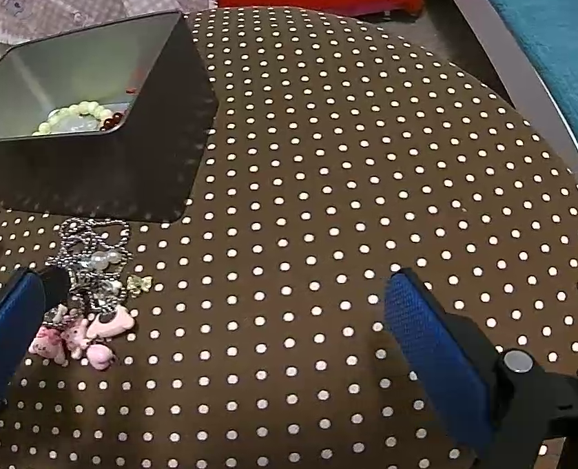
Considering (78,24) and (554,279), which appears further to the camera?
(78,24)

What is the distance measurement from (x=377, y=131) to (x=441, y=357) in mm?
156

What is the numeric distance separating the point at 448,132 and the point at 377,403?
139 millimetres

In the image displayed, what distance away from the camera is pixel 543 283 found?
0.163 meters

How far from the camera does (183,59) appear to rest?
20.2cm

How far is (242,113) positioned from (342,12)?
1.260 metres

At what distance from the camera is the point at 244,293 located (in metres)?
0.187

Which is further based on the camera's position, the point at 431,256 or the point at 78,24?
the point at 78,24

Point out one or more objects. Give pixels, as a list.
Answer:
- bead bracelet (70,118)

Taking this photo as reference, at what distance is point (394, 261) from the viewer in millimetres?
182

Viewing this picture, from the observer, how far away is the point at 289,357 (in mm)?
169

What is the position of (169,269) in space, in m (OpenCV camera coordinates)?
(-0.056, 0.018, 0.198)

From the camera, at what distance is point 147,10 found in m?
0.794

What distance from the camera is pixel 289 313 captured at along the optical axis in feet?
0.589

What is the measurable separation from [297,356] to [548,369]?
0.346 feet

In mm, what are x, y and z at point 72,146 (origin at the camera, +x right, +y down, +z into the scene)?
(-94, -37, 166)

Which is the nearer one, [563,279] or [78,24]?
[563,279]

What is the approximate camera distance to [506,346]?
153 millimetres
